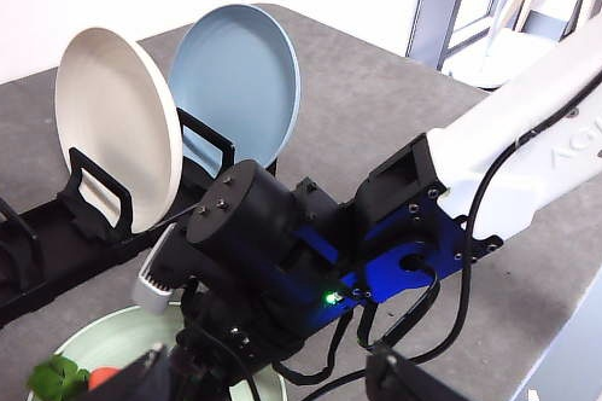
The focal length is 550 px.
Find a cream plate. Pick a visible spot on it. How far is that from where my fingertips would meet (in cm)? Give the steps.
Where the fingertips would meet: pixel (269, 361), depth ≈ 13.3 cm
Cream plate: pixel (110, 123), depth ≈ 58.2 cm
Ahead = object depth − fingertip depth = 58.2 − 13.3 = 44.9 cm
Right of the fingertips ≈ -16.9 cm
Down from the fingertips ≈ -16.2 cm
Distance = √(ahead² + right² + down²) = √(44.9² + (-16.9)² + (-16.2)²) = 50.6 cm
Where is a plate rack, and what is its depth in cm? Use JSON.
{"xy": [9, 256], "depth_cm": 53.6}
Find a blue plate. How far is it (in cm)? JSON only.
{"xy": [243, 75], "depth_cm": 65.5}
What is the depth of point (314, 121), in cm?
79.9
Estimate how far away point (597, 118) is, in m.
0.267
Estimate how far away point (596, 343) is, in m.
1.420
